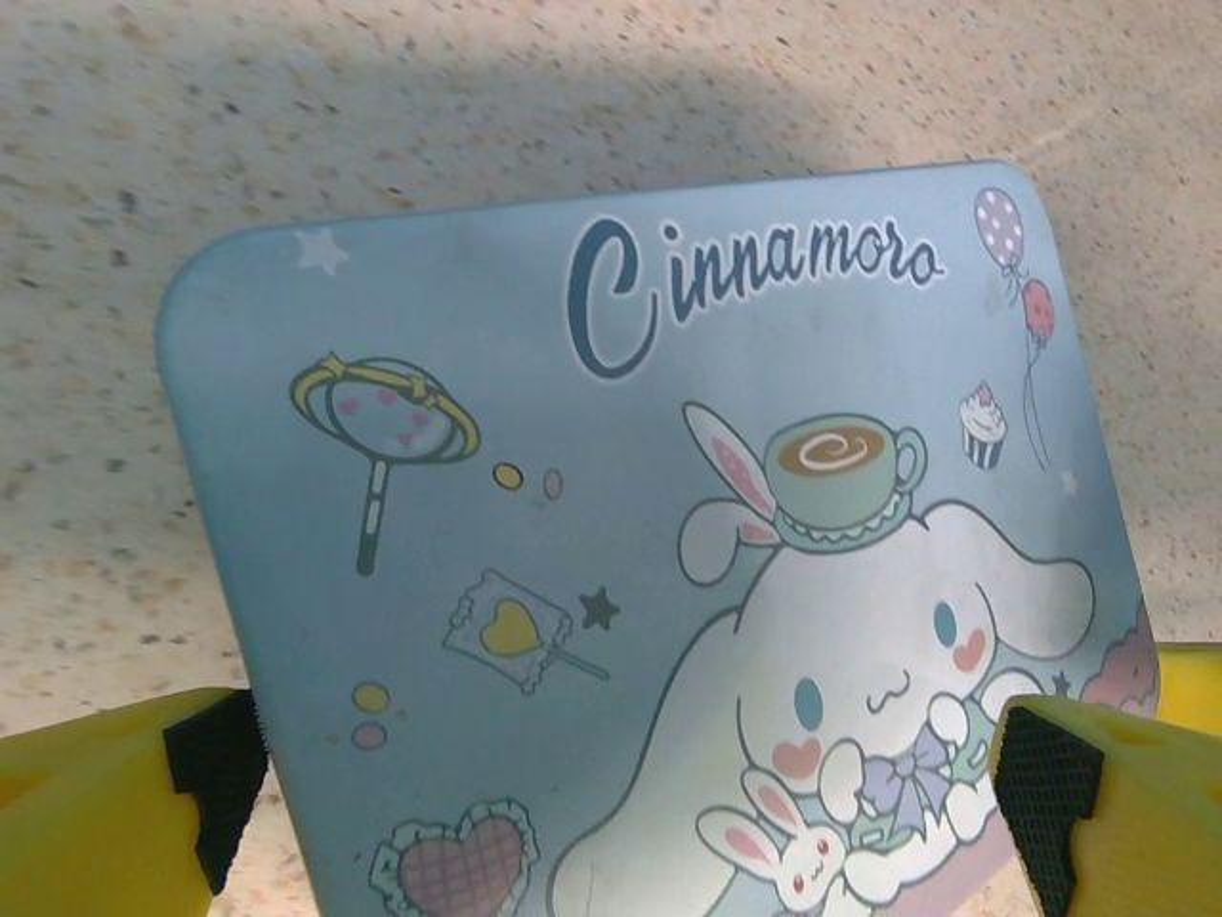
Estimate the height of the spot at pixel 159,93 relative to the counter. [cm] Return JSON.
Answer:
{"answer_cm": 0.0}
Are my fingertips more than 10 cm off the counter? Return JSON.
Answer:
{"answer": false}
